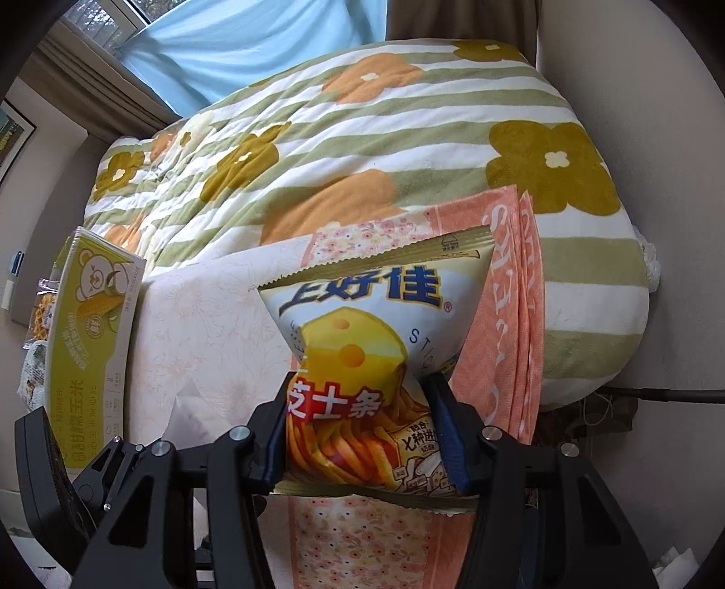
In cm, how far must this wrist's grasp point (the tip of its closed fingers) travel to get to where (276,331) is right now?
11.3

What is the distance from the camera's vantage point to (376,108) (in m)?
0.52

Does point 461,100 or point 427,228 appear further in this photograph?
point 461,100

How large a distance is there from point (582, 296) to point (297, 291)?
1.255 feet

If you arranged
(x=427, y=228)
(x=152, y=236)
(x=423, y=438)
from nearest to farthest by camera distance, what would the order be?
1. (x=423, y=438)
2. (x=427, y=228)
3. (x=152, y=236)

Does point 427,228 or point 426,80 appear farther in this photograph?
point 426,80

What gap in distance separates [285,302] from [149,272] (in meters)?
0.74

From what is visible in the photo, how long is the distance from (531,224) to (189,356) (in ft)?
1.02

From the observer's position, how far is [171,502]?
4.7cm

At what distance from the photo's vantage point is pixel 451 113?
45.5 cm

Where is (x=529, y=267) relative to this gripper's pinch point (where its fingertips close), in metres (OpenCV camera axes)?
(0.095, -0.061, 0.009)

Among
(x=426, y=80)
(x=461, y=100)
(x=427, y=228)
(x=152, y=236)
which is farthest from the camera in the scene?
(x=152, y=236)

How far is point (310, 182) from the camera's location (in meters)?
0.48

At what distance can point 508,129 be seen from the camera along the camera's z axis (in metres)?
0.40

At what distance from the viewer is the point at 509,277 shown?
152mm

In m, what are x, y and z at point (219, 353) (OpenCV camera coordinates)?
(-0.130, 0.040, 0.227)

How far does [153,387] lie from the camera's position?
243 mm

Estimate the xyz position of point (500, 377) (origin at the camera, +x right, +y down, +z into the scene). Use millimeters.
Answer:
(73, 36, 131)

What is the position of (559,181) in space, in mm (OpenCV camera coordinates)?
(326, -212, 340)

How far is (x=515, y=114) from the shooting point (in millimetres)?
405

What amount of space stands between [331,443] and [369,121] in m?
0.62

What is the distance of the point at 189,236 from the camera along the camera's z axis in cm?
57.8

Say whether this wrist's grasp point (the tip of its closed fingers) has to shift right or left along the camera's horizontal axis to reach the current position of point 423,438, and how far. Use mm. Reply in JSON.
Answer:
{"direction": "right", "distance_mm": 20}

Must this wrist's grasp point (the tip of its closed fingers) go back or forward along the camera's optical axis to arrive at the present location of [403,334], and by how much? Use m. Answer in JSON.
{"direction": "back", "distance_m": 0.038}

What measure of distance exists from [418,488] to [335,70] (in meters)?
0.96

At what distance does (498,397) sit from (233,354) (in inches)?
8.11
